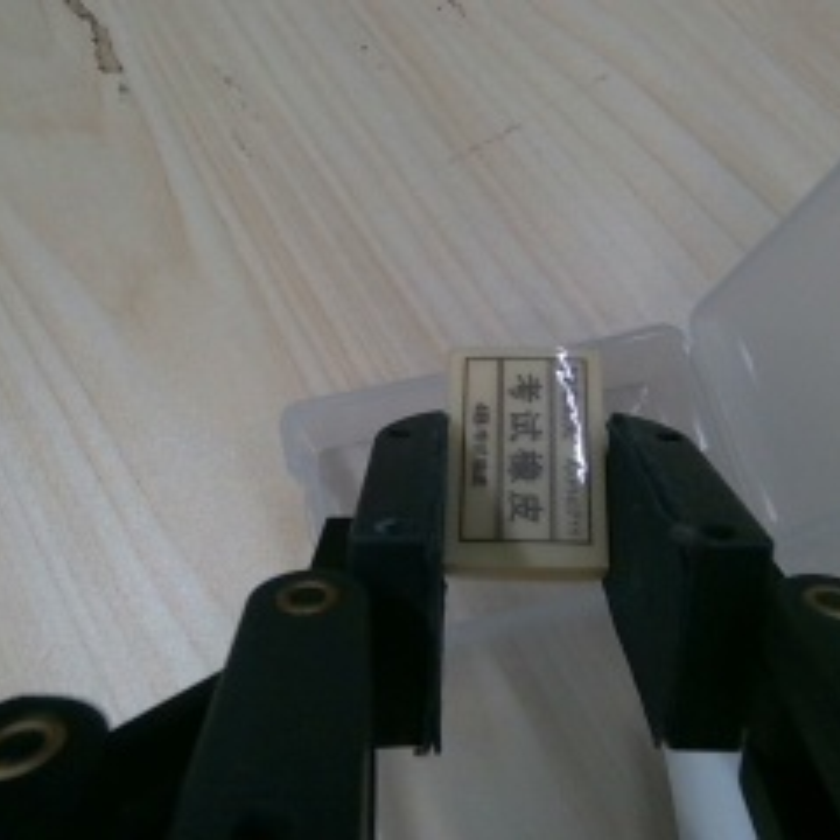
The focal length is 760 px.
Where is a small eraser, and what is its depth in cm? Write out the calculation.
Position in the image: (526, 460)
Edge pixels: (526, 351), (526, 575)
Span in pixels = 575 − 351 = 224 px
Actual span ≈ 2.6 cm
Distance from the camera = focal length × actual span / span in pixels = 760 × 2.6 / 224 = 8.8 cm
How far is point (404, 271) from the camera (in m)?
0.162
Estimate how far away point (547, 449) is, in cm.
8.8
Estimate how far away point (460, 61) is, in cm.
18.5
